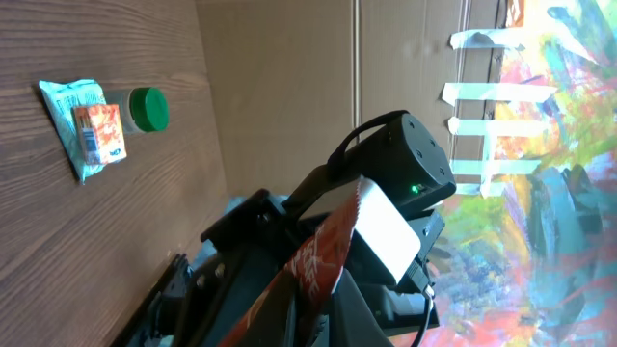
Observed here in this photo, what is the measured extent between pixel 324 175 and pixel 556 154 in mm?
1102

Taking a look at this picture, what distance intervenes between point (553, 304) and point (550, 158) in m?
0.61

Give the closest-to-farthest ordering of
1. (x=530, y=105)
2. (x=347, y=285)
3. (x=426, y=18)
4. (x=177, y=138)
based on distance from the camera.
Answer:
(x=347, y=285), (x=177, y=138), (x=426, y=18), (x=530, y=105)

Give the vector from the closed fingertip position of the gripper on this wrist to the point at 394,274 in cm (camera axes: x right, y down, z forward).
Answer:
(3.7, 0.9, 3.7)

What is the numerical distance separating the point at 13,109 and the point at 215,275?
13.07 inches

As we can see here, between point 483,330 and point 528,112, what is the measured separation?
0.89 m

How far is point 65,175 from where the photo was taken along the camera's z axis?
0.39 metres

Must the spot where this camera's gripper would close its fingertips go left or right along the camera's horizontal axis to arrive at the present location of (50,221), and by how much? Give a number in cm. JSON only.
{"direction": "left", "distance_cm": 30.6}

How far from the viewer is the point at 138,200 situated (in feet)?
1.79

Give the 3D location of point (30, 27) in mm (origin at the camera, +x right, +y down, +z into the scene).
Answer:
(-323, -170, 360)

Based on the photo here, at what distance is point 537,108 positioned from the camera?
96.4 cm

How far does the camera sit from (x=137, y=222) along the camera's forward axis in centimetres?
53.8

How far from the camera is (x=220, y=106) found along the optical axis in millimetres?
949

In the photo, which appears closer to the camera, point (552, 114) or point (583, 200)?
point (552, 114)

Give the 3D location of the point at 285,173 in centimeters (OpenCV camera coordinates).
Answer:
(-7.7, -0.3, 102.1)

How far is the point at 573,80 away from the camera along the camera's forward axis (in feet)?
3.07

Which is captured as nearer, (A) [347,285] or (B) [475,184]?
(A) [347,285]

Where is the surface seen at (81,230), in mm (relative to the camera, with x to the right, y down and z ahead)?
(-303, 76, 413)

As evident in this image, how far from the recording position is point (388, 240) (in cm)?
13.5

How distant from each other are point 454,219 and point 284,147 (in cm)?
64.1

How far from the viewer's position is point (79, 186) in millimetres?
416

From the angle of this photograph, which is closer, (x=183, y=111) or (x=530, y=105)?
(x=183, y=111)

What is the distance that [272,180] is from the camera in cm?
102.8

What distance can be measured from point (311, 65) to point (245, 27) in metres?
0.21

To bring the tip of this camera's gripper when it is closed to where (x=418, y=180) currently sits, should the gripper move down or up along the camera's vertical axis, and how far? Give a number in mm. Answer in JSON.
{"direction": "up", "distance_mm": 29}

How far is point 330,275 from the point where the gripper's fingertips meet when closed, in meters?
0.02

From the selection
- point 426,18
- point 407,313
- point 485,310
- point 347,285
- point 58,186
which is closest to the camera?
point 347,285
